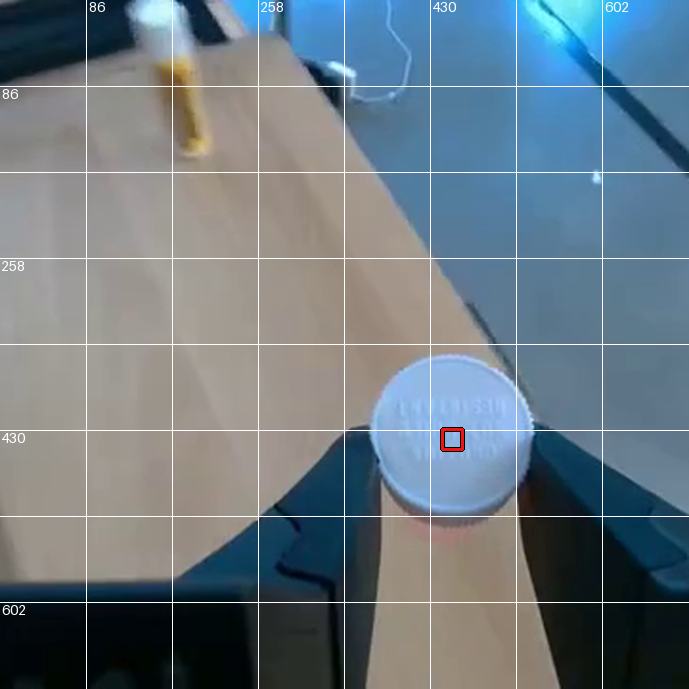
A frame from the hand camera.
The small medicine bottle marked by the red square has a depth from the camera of 10 cm.
